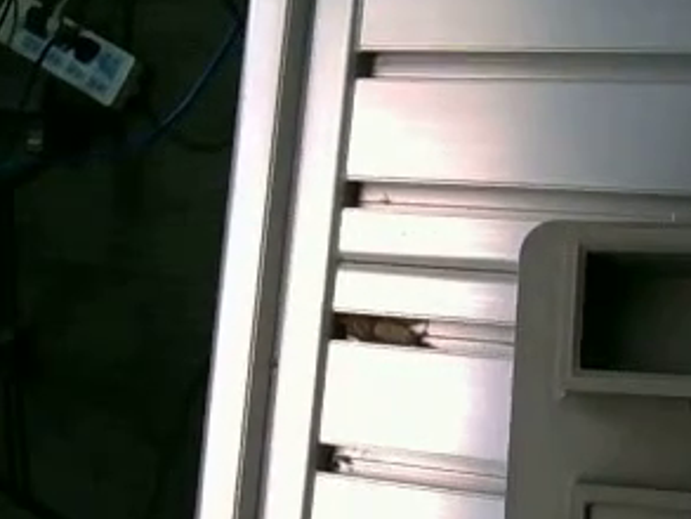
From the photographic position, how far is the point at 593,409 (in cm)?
24.1

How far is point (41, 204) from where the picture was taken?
3.852 ft

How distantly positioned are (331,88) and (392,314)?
0.069 m

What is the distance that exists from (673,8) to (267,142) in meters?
0.119

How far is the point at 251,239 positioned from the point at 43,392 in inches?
36.75

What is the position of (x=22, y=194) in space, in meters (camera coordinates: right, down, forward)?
(-0.405, -0.080, 1.188)

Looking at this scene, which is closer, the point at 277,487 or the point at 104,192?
the point at 277,487

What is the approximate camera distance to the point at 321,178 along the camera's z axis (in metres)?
0.277

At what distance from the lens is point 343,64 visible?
0.280 meters

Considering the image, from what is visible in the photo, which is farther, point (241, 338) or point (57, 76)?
point (57, 76)

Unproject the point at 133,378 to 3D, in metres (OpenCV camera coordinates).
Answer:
(-0.250, 0.141, 1.097)

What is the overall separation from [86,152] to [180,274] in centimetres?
21.0

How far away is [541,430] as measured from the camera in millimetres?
243

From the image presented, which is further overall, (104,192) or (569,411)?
(104,192)

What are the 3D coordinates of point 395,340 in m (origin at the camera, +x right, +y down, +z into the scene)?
(0.014, 0.024, 0.269)

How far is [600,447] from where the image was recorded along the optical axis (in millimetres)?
239

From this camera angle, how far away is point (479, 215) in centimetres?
26.9

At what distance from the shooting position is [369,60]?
0.936 ft

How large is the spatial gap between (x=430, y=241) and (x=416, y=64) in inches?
2.11

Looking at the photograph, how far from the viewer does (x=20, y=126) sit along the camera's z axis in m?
1.205

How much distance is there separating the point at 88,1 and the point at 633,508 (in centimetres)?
112.3
